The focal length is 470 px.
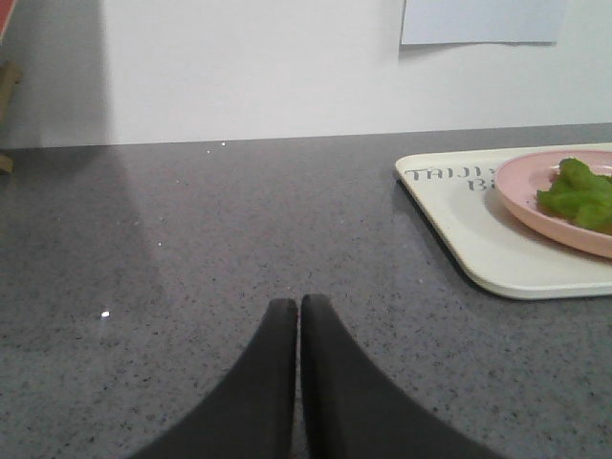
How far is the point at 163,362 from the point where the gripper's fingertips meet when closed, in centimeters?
16.6

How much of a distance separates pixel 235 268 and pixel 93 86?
0.420 m

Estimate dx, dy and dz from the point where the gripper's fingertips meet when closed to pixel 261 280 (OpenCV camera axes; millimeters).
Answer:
(-24, 20, 212)

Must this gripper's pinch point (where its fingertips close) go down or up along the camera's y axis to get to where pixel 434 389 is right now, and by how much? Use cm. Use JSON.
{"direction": "down", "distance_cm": 5.9}

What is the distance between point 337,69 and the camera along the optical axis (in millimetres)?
649

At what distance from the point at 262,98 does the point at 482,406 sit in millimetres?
516

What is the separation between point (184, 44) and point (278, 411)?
624mm

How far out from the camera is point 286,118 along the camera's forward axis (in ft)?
2.200

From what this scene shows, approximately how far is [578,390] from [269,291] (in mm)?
182

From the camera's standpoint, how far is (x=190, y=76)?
641 mm

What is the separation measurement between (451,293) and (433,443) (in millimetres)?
265

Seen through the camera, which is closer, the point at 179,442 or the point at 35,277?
the point at 179,442

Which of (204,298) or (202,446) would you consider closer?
(202,446)

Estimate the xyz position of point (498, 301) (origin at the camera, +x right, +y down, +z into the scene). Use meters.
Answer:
(0.128, 0.058, 0.301)

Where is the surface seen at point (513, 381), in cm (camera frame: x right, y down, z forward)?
(11.0, 8.7, 24.1)

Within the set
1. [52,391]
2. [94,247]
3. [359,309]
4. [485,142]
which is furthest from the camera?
[485,142]

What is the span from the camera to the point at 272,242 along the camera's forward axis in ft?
1.260

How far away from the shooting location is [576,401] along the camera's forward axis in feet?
0.748

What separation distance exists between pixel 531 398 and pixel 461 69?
0.524m

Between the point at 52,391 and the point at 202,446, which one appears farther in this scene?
the point at 52,391

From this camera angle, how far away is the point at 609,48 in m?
0.650

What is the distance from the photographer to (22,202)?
0.482 m

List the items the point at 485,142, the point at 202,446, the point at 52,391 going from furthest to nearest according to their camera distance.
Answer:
the point at 485,142 → the point at 52,391 → the point at 202,446

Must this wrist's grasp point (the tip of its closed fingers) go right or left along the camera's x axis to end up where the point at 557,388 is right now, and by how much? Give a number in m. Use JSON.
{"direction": "right", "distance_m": 0.129}

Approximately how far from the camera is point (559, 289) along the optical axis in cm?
29.5

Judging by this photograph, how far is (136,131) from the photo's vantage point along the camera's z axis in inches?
25.98

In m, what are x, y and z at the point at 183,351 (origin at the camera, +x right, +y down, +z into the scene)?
(-0.063, 0.080, 0.268)
